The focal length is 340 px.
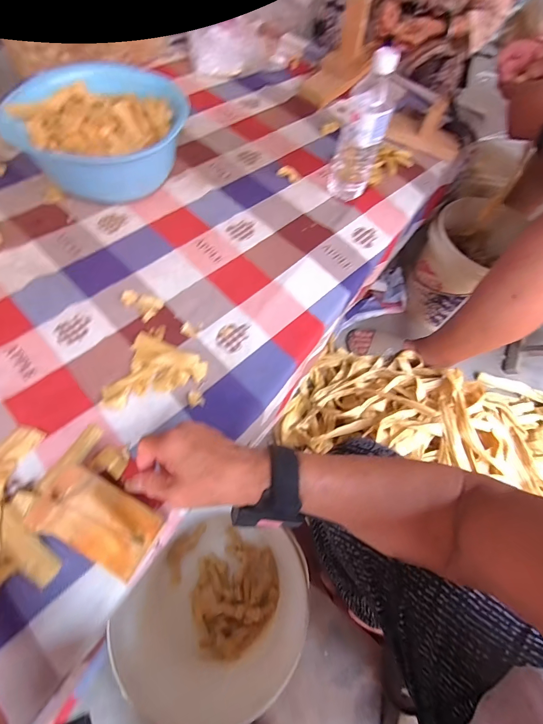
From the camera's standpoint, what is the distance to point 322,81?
2.784 feet

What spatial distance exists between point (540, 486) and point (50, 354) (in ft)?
2.95

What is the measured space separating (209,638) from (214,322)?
1.791 feet

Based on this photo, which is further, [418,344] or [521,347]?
[521,347]

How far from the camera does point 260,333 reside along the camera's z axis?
487 mm

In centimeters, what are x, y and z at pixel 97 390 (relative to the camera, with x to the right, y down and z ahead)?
(-22.2, 3.7, 43.5)

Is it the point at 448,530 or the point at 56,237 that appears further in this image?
the point at 56,237

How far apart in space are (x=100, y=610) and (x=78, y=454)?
0.16 meters

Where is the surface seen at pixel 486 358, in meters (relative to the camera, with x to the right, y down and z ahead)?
(0.647, -0.009, 1.027)

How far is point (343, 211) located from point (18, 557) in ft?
2.23

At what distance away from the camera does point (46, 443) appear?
39.3 cm

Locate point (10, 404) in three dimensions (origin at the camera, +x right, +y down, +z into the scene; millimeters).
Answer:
(-314, 51, 410)

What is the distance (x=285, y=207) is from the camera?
0.63m

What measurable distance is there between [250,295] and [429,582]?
0.41m

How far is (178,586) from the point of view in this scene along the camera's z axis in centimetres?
64.3

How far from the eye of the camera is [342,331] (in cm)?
96.5

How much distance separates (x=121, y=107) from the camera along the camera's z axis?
0.57m

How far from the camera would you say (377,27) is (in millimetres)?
1093

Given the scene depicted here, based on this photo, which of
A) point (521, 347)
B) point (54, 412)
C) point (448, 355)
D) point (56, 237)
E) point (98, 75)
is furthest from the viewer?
point (521, 347)

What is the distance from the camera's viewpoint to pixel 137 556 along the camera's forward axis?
1.094 feet

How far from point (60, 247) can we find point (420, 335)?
944mm

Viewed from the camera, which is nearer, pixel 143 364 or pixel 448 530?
pixel 448 530

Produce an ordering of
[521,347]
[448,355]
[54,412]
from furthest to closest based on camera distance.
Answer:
1. [521,347]
2. [448,355]
3. [54,412]
